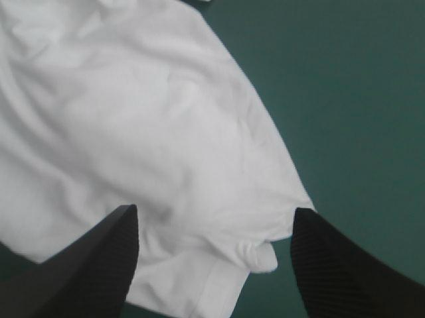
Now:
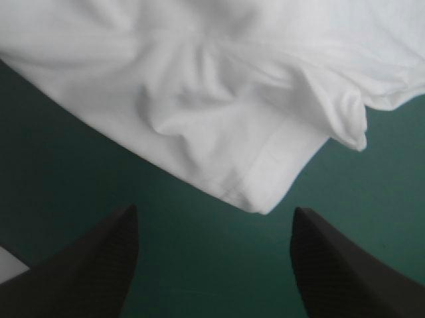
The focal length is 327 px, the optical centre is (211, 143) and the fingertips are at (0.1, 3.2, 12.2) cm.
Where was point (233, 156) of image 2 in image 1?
[186, 291]
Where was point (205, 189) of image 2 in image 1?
[174, 315]
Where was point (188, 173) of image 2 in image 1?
[159, 307]
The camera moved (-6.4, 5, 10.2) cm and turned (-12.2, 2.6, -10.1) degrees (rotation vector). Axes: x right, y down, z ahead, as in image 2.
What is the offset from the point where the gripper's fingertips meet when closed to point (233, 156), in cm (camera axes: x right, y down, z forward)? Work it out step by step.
Match in image 1: (186, 291)
Lens distortion: small
Corrected for the turn = (186, 291) rotated by (12.2, -2.6, 10.1) degrees = (155, 207)
Shift in x = 155 − 233 = -78 px
Pixels from centre = 155 − 211 = -56 px
Depth = (focal length × move right − pixels from centre × move ahead) ÷ shift = (327 × (-6.4) − (-56) × 10.2) ÷ (-78) = (-2092.8 − (-571.2)) ÷ (-78) = -1521.6 ÷ (-78) = 19.5 cm
Right of the camera = (x − centre x) × depth ÷ focal length = (233 − 211) × 19.5 ÷ 327 = 1.3 cm
Down from the camera = (y − centre y) × depth ÷ focal length = (156 − 143) × 19.5 ÷ 327 = 0.8 cm
From the fingertips = (right, down, depth) − fingertips = (1.3, 0.8, 19.5) − (0.1, 3.2, 12.2) = (1.2, -2.4, 7.3) cm
Between the fingers? no
